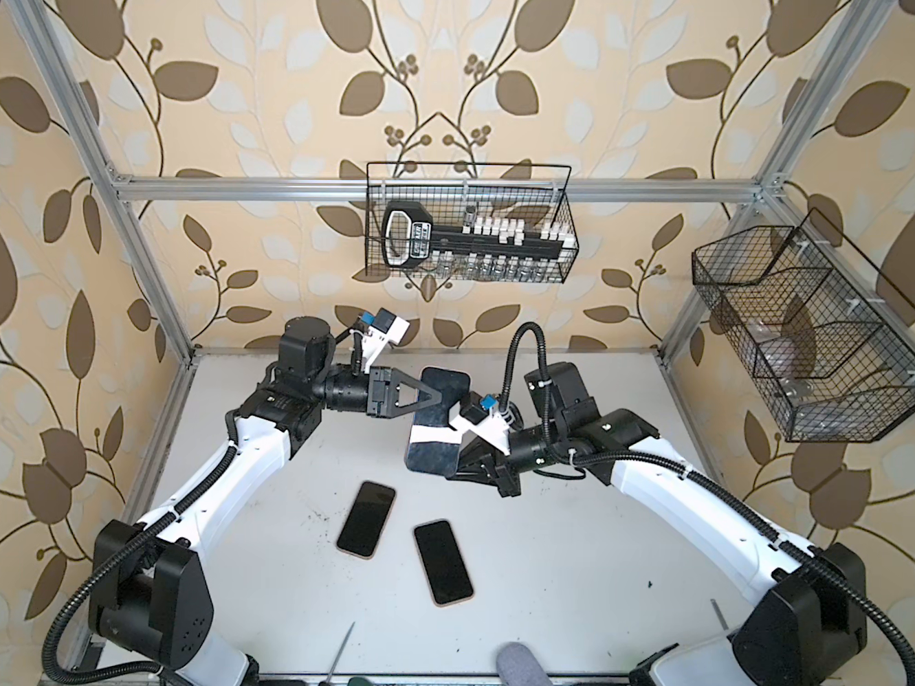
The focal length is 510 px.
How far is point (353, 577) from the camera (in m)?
0.89
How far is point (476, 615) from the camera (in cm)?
85.6
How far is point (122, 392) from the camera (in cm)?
100.9
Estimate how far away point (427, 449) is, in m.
0.69
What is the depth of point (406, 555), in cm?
90.5
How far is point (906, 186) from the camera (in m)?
0.68
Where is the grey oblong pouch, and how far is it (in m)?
(516, 663), 0.765 m
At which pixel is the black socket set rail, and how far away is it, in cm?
(411, 238), 85.2 cm
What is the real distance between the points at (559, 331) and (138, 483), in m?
1.00
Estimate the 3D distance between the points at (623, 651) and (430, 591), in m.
0.32
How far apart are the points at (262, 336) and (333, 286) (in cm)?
24.0
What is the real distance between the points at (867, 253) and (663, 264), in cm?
37.8
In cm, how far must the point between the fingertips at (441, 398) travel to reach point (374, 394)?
10.1
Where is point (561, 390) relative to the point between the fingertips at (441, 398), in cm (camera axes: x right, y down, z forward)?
14.0, -0.9, -6.8
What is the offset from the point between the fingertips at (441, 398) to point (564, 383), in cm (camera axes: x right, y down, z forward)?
14.5, -1.7, -6.6
